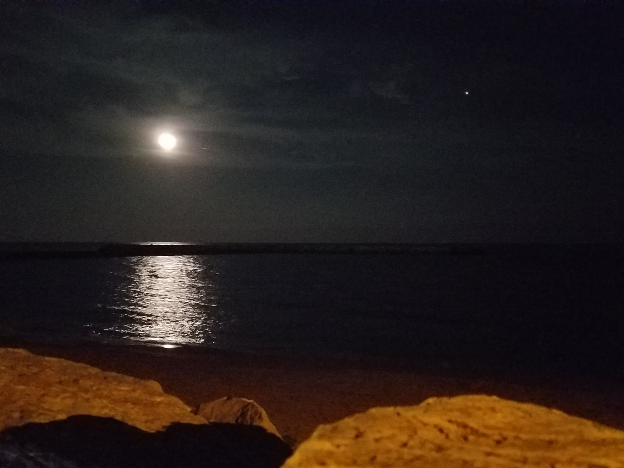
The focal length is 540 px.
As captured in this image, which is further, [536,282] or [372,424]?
[536,282]

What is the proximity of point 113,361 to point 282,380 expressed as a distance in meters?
5.21

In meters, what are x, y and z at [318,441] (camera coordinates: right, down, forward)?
(0.04, 1.37, 3.53)

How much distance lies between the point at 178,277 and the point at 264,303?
23.5 m

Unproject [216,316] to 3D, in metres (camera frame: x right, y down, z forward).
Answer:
(-4.76, 4.08, 26.45)

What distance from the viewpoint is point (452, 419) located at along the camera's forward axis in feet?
13.0

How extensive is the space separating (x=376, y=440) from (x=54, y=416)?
16.2 feet

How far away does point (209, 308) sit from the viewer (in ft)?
96.0

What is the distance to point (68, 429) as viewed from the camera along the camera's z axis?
6397 mm

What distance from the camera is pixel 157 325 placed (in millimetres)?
22631

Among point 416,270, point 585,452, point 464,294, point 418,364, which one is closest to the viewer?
point 585,452

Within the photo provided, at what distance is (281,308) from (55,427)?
24218mm

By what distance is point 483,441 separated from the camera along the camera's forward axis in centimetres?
366

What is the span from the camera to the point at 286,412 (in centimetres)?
1116

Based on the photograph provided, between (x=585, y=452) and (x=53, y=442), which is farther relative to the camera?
(x=53, y=442)

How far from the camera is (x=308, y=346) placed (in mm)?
19970

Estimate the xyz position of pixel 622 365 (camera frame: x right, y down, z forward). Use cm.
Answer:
(1115, 472, 1952)

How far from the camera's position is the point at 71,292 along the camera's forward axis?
36792 mm

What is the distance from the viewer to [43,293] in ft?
117

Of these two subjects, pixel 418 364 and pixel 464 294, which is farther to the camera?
pixel 464 294

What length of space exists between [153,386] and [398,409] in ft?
19.9

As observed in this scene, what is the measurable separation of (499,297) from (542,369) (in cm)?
2278

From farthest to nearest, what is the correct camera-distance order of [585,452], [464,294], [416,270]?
[416,270], [464,294], [585,452]
